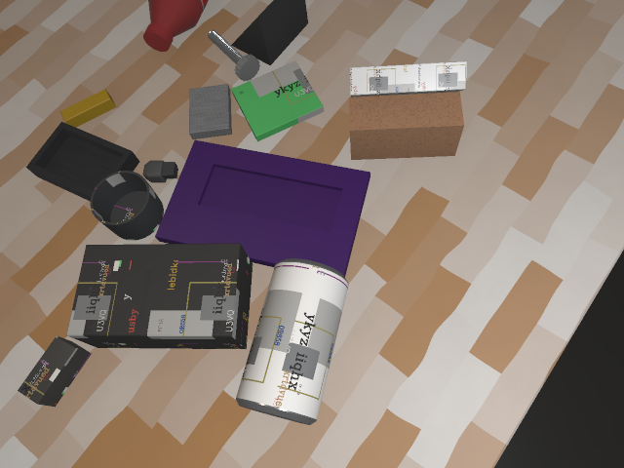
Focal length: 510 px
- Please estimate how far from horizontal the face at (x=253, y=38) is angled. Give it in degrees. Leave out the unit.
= 90
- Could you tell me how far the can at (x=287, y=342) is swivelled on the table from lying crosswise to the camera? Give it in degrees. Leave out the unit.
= 76
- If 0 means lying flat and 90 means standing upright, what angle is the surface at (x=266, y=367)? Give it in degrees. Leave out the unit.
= 18
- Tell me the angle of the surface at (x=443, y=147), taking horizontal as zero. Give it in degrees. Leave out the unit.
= 90
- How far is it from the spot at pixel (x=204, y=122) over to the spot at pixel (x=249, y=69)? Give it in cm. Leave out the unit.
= 8
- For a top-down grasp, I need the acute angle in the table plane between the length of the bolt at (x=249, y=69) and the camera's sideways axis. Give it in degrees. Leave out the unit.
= 50
